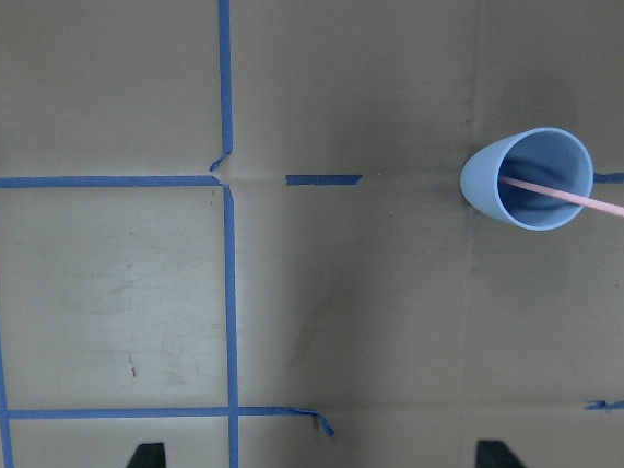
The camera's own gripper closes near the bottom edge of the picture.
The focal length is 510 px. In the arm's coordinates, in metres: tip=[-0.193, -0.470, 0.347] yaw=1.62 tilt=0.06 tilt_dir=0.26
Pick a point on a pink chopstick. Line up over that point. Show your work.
Pink chopstick: at (603, 207)
Spot straight below the gripper: (292, 263)
Gap right in the picture ~ 0.232 m
Gap up in the picture ~ 0.062 m
Picture right, in the arm's axes = (cos(yaw), sin(yaw)) = (cos(1.62), sin(1.62)) = (-0.049, 0.999)
Picture up, in the arm's axes = (-sin(yaw), cos(yaw)) = (-0.999, -0.049)
Move = gap right * picture right + gap up * picture up = 0.232 * (-0.049, 0.999) + 0.062 * (-0.999, -0.049) = (-0.073, 0.229) m
Goal = tip + move = (-0.193, -0.470) + (-0.073, 0.229) = (-0.266, -0.241) m
Length of the move = sqrt((-0.073)**2 + 0.229**2) = 0.240 m
Lined up already (within 0.02 m)? 0.240 >= 0.02, so no
